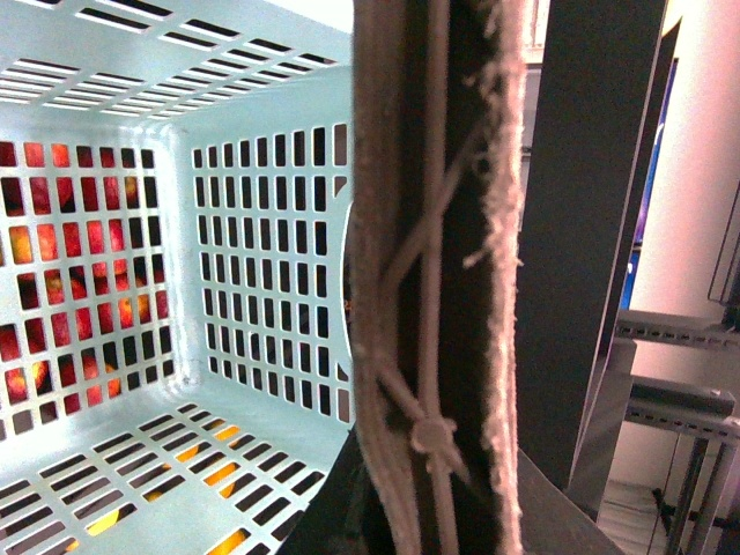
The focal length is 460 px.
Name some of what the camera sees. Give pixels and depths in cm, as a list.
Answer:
- basket (140, 464): 29.3 cm

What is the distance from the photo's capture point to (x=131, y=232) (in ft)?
1.05

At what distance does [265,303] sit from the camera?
13.20 inches

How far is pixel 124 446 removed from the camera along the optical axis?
30.7cm

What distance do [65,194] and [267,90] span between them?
14.2 cm

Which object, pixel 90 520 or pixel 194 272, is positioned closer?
pixel 90 520

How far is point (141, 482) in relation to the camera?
0.28 meters

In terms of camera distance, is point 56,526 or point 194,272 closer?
point 56,526

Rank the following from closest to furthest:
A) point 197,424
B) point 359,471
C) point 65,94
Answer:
1. point 359,471
2. point 65,94
3. point 197,424

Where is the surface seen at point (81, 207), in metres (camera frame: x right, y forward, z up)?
(-0.183, 0.291, 0.048)

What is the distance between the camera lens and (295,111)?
0.905 ft

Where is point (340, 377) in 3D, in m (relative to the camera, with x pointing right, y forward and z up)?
(-0.020, 0.311, -0.064)

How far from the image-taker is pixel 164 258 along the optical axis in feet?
1.14

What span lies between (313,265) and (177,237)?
0.392 ft

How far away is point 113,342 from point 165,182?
4.76 inches

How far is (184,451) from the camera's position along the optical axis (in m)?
0.31

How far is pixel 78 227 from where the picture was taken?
0.29 metres

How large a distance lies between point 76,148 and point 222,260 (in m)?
0.12
